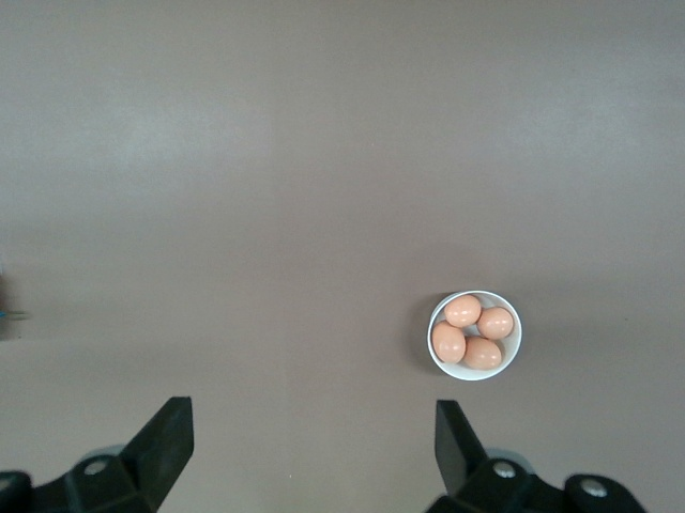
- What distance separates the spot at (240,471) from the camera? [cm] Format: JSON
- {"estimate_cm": 60.0}
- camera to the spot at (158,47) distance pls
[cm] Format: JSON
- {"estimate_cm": 50.9}
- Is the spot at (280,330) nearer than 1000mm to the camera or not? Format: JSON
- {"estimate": true}
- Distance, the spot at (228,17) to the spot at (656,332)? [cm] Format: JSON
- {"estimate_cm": 70.0}
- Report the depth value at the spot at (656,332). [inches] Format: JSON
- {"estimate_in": 22.2}
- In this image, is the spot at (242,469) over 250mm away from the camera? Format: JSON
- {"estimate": true}
